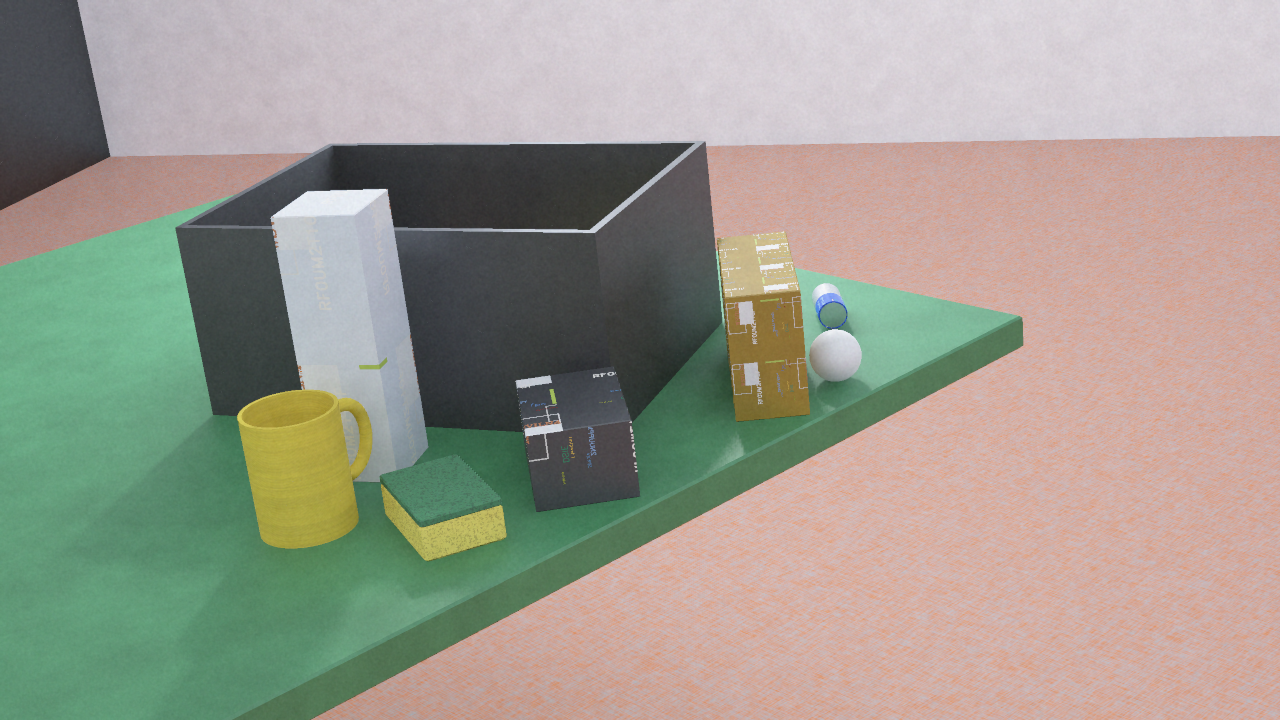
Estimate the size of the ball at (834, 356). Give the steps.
Real size ≈ 4.2 cm
Edges: (809, 356), (861, 356)
Size in the image = 861 − 809 = 52 px
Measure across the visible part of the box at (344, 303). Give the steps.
Real size ≈ 22.6 cm
Edges: (327, 191), (373, 481)
Size in the image = √((373 − 327)² + (481 − 191)²) = 294 px
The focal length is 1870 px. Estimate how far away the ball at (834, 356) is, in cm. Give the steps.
Distance = focal length × real size ÷ size in the image = 1870 × 4.2 ÷ 52 = 151.0 cm
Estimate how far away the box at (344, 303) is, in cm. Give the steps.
Distance = focal length × real size ÷ size in the image = 1870 × 22.6 ÷ 294 = 143.7 cm
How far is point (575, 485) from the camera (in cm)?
135.9
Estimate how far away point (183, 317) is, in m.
1.876
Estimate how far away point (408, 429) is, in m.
1.457
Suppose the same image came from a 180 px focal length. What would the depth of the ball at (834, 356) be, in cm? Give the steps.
Distance = focal length × real size ÷ size in the image = 180 × 4.2 ÷ 52 = 14.5 cm
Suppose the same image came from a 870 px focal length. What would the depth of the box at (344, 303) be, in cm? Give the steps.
Distance = focal length × real size ÷ size in the image = 870 × 22.6 ÷ 294 = 66.9 cm
